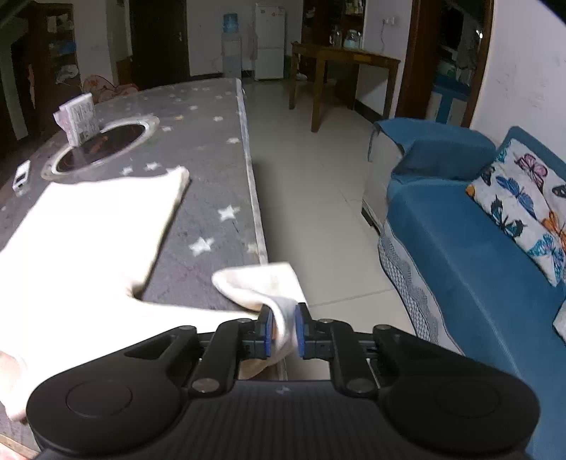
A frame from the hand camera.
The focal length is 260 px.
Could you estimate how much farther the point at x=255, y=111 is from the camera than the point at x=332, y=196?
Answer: About 106 cm.
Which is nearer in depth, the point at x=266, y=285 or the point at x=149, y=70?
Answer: The point at x=266, y=285.
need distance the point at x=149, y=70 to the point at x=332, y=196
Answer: About 433 cm.
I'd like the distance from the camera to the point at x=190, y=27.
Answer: About 317 cm.
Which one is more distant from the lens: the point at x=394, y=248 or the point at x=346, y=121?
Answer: The point at x=346, y=121.
